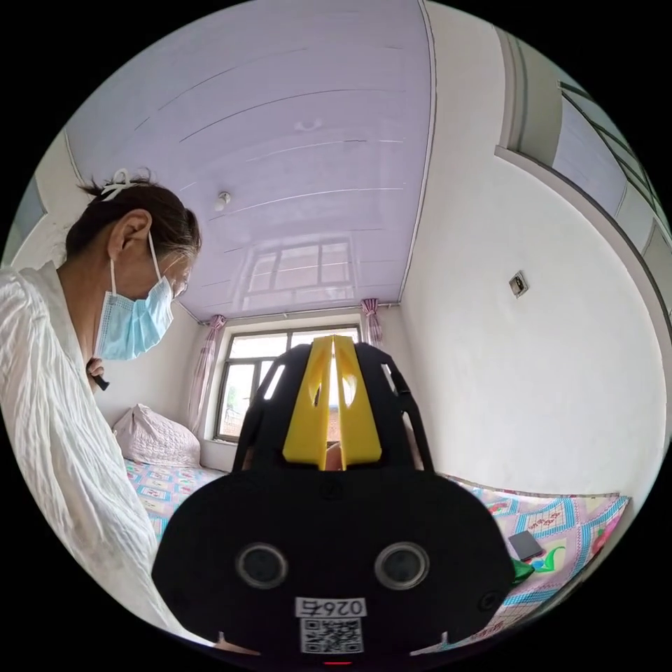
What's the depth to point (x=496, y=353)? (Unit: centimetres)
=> 94.6 cm
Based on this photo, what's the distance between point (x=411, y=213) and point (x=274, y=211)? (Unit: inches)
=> 54.3 in
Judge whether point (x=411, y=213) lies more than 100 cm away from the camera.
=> yes
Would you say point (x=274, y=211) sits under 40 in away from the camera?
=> no
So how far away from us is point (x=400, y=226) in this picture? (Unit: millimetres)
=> 1869 mm
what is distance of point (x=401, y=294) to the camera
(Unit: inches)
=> 110.1 in
